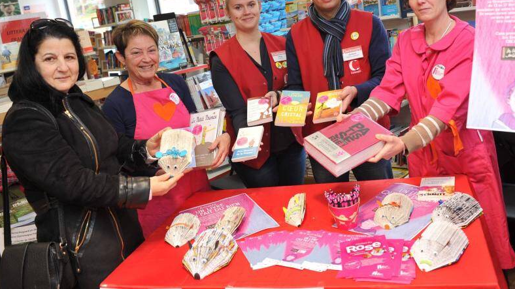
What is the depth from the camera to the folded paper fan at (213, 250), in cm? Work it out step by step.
Edge pixels: (189, 273), (230, 233)
Actual size across the view ≈ 19.3 cm
Size in the image = √((230 − 189)² + (273 − 233)²) = 57 px
Focal length ≈ 470 px
Depth = focal length × actual size / size in the image = 470 × 19.3 / 57 = 159.1 cm
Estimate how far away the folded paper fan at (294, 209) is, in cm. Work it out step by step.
Edge pixels: (296, 193), (295, 226)
Actual size across the view ≈ 12.8 cm
Size in the image = √((296 − 295)² + (226 − 193)²) = 33 px
Depth = focal length × actual size / size in the image = 470 × 12.8 / 33 = 182.3 cm
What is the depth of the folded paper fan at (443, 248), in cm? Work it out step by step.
Edge pixels: (457, 226), (420, 270)
Actual size across the view ≈ 17.6 cm
Size in the image = √((457 − 420)² + (270 − 226)²) = 57 px
Depth = focal length × actual size / size in the image = 470 × 17.6 / 57 = 145.1 cm
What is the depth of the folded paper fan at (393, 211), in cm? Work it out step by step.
Edge pixels: (375, 211), (412, 211)
Actual size across the view ≈ 13.4 cm
Size in the image = 412 − 375 = 37 px
Depth = focal length × actual size / size in the image = 470 × 13.4 / 37 = 170.2 cm
